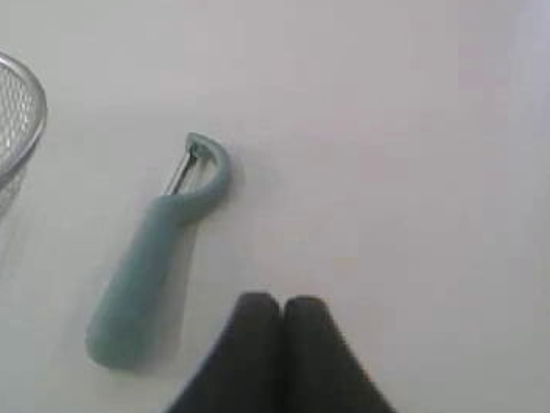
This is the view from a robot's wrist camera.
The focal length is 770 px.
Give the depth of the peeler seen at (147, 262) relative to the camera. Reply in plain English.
The peeler seen at (147, 262) has a depth from the camera of 356 millimeters.
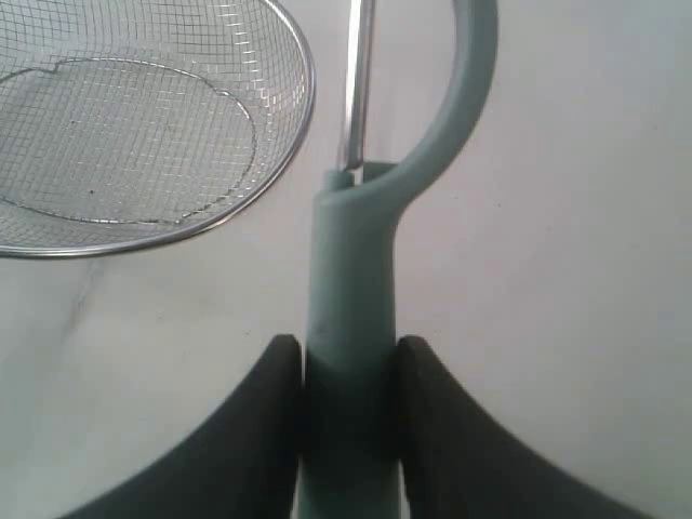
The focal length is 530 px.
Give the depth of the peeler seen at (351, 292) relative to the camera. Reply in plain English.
The peeler seen at (351, 292) has a depth from the camera of 104 millimeters.
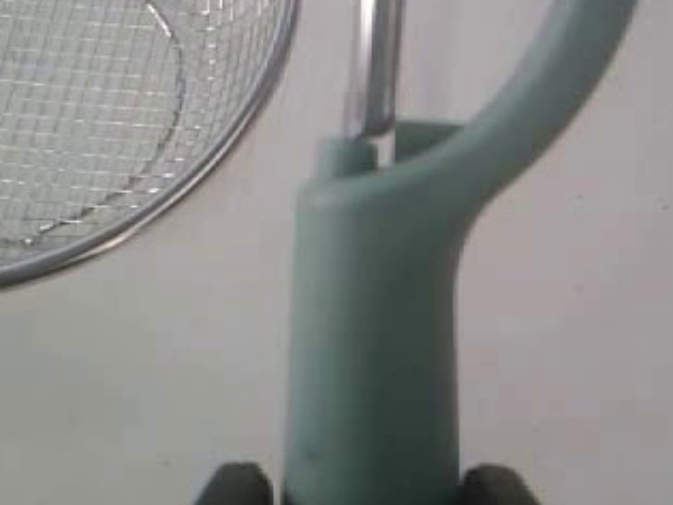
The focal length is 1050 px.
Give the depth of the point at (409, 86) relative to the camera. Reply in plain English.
The point at (409, 86) has a depth from the camera of 358 millimeters.
